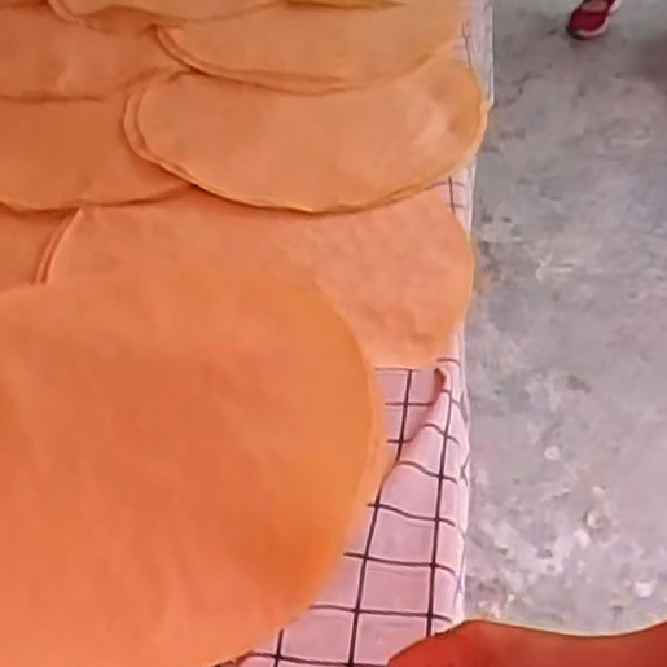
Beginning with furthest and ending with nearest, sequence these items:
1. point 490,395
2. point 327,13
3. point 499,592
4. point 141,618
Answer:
point 490,395 → point 499,592 → point 327,13 → point 141,618

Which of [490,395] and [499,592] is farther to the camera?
[490,395]

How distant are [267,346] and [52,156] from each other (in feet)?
1.327

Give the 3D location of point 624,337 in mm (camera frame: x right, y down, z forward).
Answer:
(521, 8, 1738)

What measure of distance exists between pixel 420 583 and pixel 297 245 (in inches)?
13.83

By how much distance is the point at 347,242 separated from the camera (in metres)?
0.819

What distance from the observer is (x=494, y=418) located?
5.405 feet

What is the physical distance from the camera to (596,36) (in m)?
2.363

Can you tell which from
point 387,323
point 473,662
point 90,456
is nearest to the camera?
point 473,662

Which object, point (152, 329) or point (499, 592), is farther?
point (499, 592)

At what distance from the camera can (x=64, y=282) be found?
2.435 feet

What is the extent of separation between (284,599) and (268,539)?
40 millimetres

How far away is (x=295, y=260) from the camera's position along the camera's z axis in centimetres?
79.6

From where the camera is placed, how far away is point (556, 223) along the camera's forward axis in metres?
2.000

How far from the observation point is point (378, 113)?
987 millimetres

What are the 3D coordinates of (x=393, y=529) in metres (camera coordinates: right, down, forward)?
(0.036, 0.120, 0.580)

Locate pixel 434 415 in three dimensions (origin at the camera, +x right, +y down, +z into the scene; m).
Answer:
(0.068, 0.056, 0.649)

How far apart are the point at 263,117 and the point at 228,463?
0.522 m

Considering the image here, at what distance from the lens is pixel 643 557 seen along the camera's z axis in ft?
4.802

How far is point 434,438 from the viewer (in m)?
0.630

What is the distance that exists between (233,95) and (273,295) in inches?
16.27

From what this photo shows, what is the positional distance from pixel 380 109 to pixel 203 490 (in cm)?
53.4

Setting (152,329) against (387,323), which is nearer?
(152,329)
